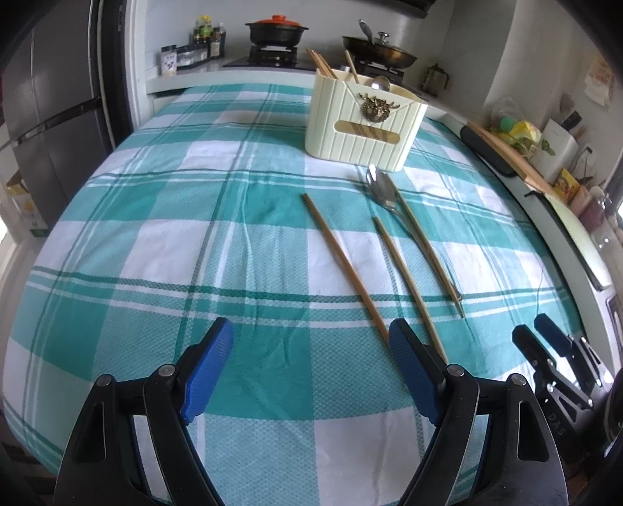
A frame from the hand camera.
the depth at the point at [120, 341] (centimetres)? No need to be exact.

14 centimetres

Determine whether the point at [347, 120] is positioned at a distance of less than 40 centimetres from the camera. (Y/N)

Y

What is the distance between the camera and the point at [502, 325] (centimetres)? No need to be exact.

20 centimetres

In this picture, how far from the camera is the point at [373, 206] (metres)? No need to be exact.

0.29 metres

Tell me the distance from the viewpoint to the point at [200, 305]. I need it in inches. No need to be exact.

7 inches

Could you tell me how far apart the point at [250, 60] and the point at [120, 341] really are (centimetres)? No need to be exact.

96 centimetres

